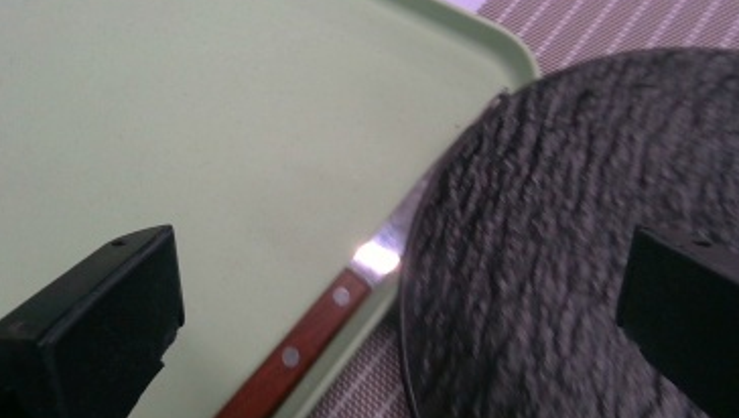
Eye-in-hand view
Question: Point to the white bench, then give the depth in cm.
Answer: No white bench in view, so I can't say.

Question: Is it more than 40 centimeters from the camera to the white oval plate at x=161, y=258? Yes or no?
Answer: I can't spot any white oval plate.

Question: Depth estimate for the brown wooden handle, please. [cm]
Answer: 15.1 centimeters.

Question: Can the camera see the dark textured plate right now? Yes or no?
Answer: Yes.

